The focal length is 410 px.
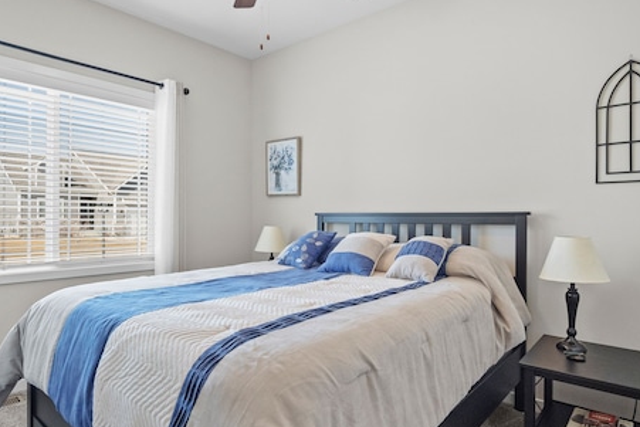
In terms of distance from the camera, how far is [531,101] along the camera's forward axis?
263 centimetres

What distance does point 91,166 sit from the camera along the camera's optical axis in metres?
3.26

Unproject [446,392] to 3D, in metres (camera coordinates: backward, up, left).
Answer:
(-1.64, -0.72, -0.51)

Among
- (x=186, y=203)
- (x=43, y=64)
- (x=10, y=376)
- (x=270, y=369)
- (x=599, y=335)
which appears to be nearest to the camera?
(x=270, y=369)

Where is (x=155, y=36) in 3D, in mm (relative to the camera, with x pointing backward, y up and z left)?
(-3598, 1524, 1420)

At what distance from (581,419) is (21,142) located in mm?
3814

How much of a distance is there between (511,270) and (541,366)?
80cm

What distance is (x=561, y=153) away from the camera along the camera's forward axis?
2.51 m

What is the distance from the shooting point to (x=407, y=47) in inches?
127

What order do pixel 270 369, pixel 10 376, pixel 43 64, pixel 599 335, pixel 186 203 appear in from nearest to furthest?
pixel 270 369 < pixel 10 376 < pixel 599 335 < pixel 43 64 < pixel 186 203

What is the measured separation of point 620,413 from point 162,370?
2.48 metres

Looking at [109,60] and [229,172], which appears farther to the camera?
[229,172]

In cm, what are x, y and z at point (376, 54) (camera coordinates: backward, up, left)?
(-340, 128, -46)

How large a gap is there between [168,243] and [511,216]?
2.66 metres

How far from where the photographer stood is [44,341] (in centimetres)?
176

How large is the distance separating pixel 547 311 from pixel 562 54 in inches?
61.3

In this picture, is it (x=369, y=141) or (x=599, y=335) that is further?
(x=369, y=141)

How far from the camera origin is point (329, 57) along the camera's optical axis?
3.74 m

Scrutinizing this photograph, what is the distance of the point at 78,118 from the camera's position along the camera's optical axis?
3.20 meters

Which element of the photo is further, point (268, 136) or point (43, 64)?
point (268, 136)

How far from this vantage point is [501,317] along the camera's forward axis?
7.35 ft

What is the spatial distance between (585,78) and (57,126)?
3.55 metres

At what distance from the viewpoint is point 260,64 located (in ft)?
14.2
